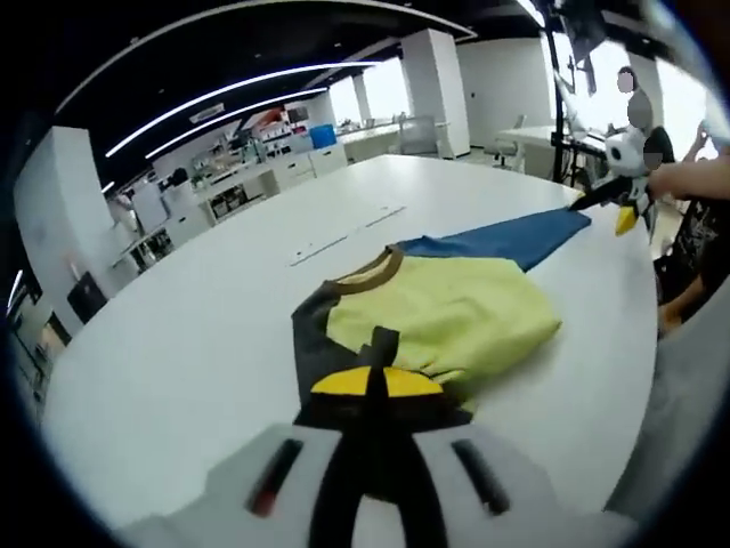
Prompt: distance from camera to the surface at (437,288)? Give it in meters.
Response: Looks like 0.307 meters.

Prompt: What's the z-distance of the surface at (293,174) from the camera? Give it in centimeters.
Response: It's 213.0 centimeters away.

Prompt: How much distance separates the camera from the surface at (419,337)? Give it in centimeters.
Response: Roughly 22.6 centimeters.

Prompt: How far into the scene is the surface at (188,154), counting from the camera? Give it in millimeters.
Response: 4204 millimeters, roughly.

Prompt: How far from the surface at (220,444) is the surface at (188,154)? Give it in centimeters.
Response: Just about 677.4 centimeters.

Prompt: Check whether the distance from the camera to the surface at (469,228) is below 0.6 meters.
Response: Yes

